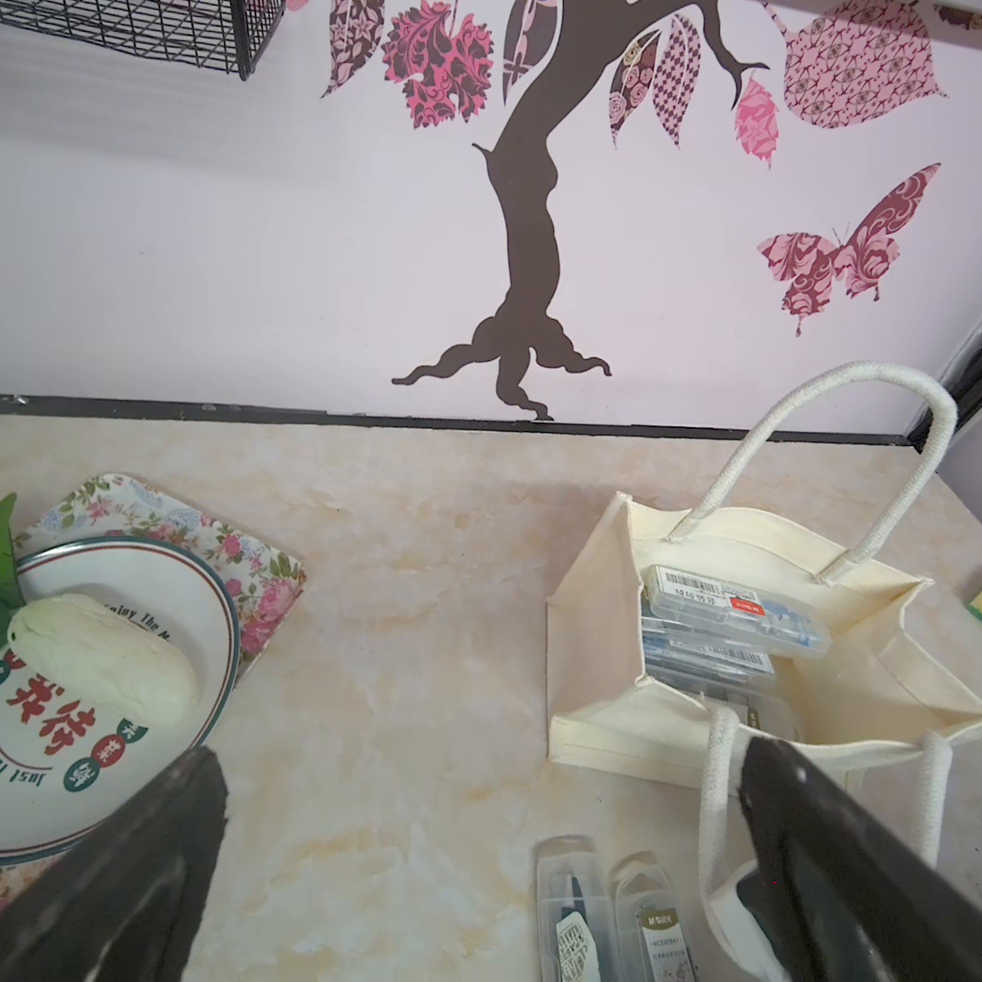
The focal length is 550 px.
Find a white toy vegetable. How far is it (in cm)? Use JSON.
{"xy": [113, 663], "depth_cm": 33.1}
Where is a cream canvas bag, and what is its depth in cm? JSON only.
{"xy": [882, 707], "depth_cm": 35.6}
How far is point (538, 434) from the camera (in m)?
0.616
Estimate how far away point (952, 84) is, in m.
0.484
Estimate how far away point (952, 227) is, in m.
0.587
